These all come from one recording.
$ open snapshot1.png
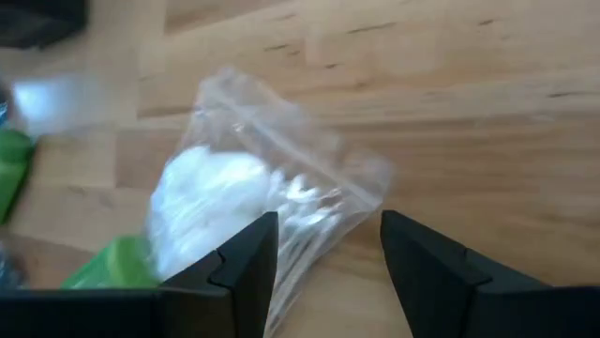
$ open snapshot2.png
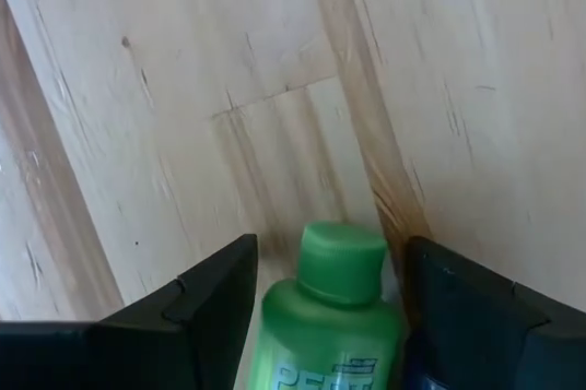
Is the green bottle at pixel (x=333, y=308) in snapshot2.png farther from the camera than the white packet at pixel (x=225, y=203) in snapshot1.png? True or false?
false
